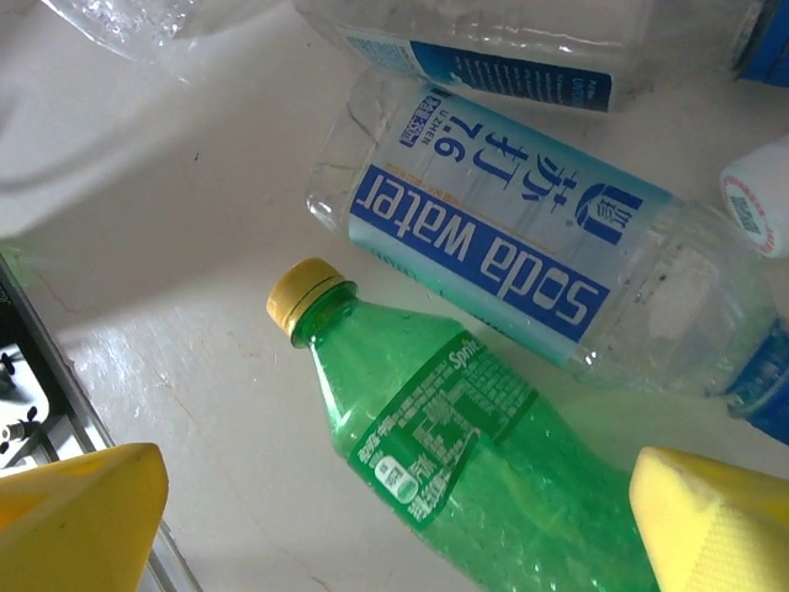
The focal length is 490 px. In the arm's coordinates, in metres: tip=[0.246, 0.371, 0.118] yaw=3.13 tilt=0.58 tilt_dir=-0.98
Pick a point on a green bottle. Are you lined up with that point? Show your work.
Green bottle: pixel (448, 434)
Where the gripper would land: (453, 416)
Error right in the picture: about -0.001 m
Error up in the picture: about -0.005 m
Picture right, in the arm's axes = (cos(yaw), sin(yaw)) = (cos(3.13), sin(3.13)) = (-1.000, 0.012)
Picture up, in the arm's axes = (-sin(yaw), cos(yaw)) = (-0.012, -1.000)
Move = error right * picture right + error up * picture up = -0.001 * (-1.000, 0.012) + (-0.005) * (-0.012, -1.000) = (0.001, 0.005) m
New position = tip + move = (0.246, 0.371) + (0.001, 0.005) = (0.247, 0.376) m
Length of the move = sqrt(0.001^2 + 0.005^2) = 0.005 m
Lined up (within 0.02 m)? 0.005 < 0.02, so yes
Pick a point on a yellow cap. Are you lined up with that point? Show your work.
Yellow cap: pixel (297, 290)
Where the gripper would land: (453, 416)
Error right in the picture: about -0.059 m
Error up in the picture: about 0.035 m
Picture right, in the arm's axes = (cos(yaw), sin(yaw)) = (cos(3.13), sin(3.13)) = (-1.000, 0.012)
Picture up, in the arm's axes = (-sin(yaw), cos(yaw)) = (-0.012, -1.000)
Move = error right * picture right + error up * picture up = -0.059 * (-1.000, 0.012) + 0.035 * (-0.012, -1.000) = (0.059, -0.036) m
New position = tip + move = (0.246, 0.371) + (0.059, -0.036) = (0.305, 0.335) m
Length of the move = sqrt(0.059^2 + (-0.036)^2) = 0.069 m
Lined up (within 0.02 m)? 0.069 >= 0.02, so no
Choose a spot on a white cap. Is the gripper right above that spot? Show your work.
White cap: pixel (755, 184)
Where the gripper would land: (453, 416)
Error right in the picture: about 0.075 m
Error up in the picture: about 0.062 m
Picture right, in the arm's axes = (cos(yaw), sin(yaw)) = (cos(3.13), sin(3.13)) = (-1.000, 0.012)
Picture up, in the arm's axes = (-sin(yaw), cos(yaw)) = (-0.012, -1.000)
Move = error right * picture right + error up * picture up = 0.075 * (-1.000, 0.012) + 0.062 * (-0.012, -1.000) = (-0.076, -0.061) m
New position = tip + move = (0.246, 0.371) + (-0.076, -0.061) = (0.170, 0.310) m
Length of the move = sqrt((-0.076)^2 + (-0.061)^2) = 0.097 m
Lined up (within 0.02 m)? 0.097 >= 0.02, so no
